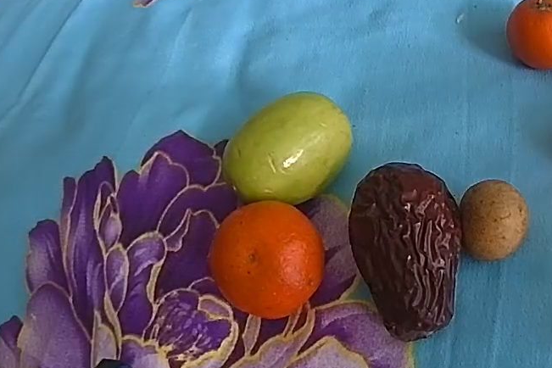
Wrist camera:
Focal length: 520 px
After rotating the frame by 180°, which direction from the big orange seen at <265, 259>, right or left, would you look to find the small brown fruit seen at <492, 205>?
left
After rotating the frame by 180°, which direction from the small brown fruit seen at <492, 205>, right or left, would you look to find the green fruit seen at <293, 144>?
right
